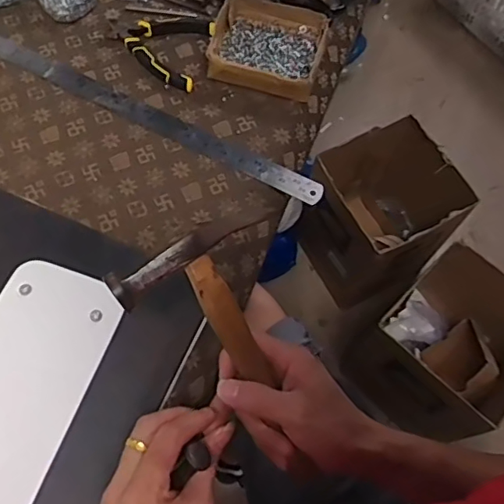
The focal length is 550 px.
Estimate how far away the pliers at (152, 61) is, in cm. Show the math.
Edges: (119, 36), (212, 36)
Actual size across the view ≈ 12.0 cm
Size in the image = 212 - 119 = 93 px
Distance = focal length × actual size / size in the image = 550 × 12.0 / 93 = 71.0 cm
